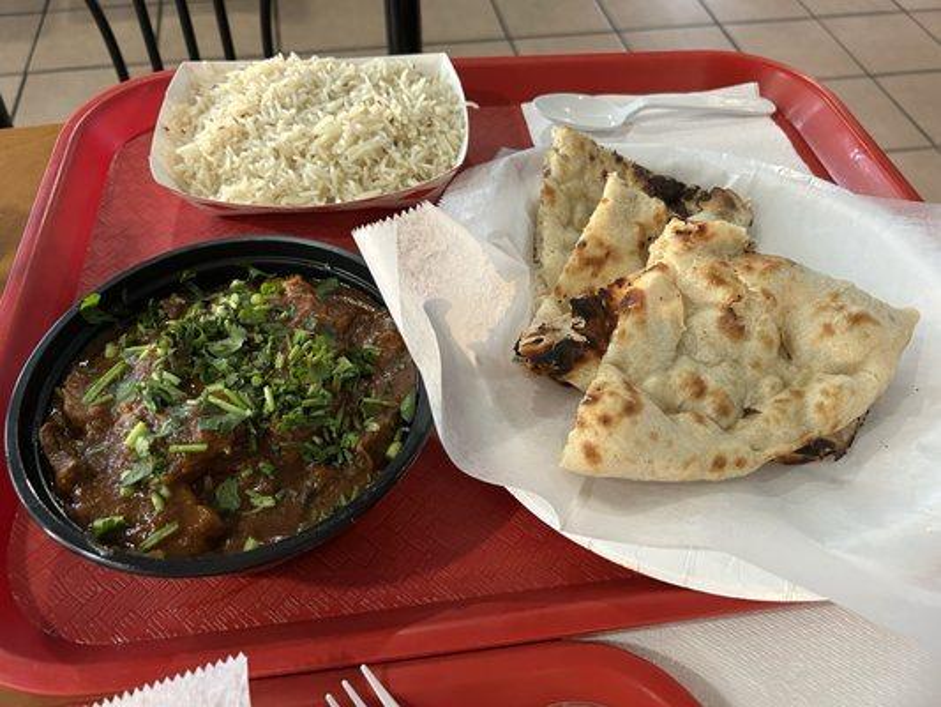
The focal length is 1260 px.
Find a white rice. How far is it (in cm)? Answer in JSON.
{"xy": [315, 133], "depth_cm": 68.4}
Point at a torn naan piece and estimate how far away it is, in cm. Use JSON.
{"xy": [731, 363], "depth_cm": 54.4}
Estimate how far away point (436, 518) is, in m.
0.55
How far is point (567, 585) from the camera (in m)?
0.53
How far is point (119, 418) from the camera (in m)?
0.55
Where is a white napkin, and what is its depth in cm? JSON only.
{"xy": [692, 129], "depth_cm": 72.7}
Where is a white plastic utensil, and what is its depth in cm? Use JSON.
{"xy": [620, 114], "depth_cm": 72.6}
